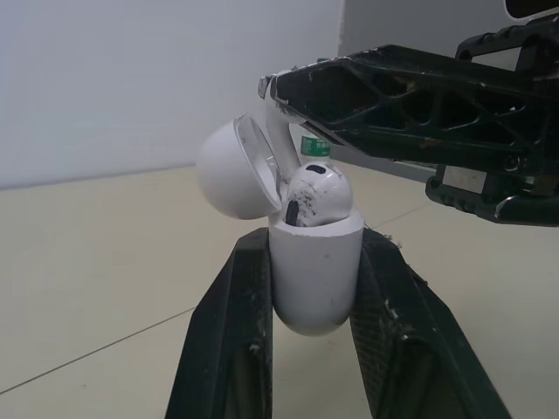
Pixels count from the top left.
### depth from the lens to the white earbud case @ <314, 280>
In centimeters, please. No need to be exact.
The z-distance from the camera to the white earbud case @ <314, 280> is 7 cm.

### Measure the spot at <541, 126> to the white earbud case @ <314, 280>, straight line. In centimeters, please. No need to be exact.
A string stretched from the spot at <541, 126> to the white earbud case @ <314, 280> would measure 7 cm.

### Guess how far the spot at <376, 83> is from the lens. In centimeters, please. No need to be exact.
The distance from the camera to the spot at <376, 83> is 7 cm.

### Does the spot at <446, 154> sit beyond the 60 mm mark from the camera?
yes

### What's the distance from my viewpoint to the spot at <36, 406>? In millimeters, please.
From the lens, the spot at <36, 406> is about 179 mm away.

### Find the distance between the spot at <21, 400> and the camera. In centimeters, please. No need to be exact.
From the viewpoint of this photo, the spot at <21, 400> is 18 cm away.

